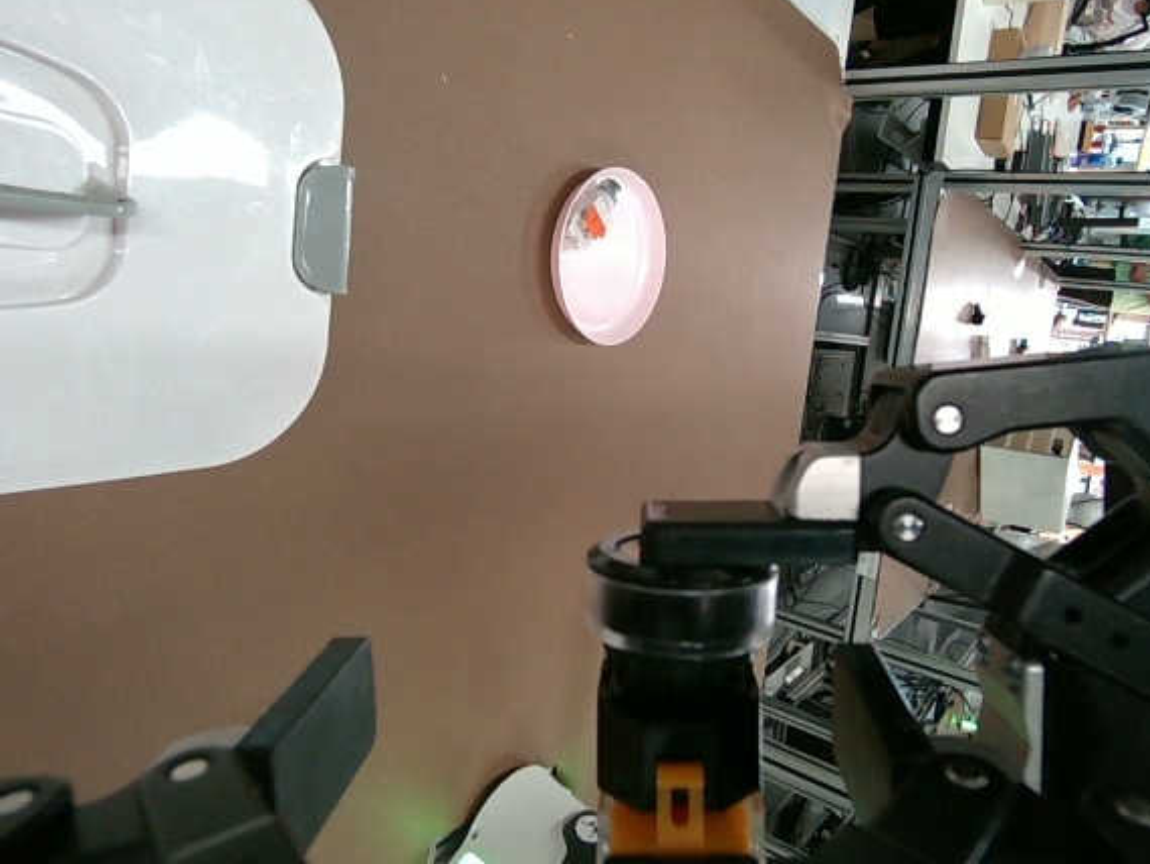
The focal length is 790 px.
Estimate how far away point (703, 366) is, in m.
1.039
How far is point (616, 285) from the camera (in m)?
0.837
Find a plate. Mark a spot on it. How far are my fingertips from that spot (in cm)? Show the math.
Where the fingertips would meet: at (602, 684), depth ≈ 16.4 cm
Plate: at (608, 257), depth ≈ 81.7 cm
Forward = object depth - fingertip depth = 81.7 - 16.4 = 65.3 cm
Right of the fingertips ≈ -3.5 cm
Down from the fingertips ≈ -19.9 cm
Distance = √(forward² + right² + down²) = √(65.3² + (-3.5)² + (-19.9)²) = 68.4 cm
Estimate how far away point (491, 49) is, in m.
0.658
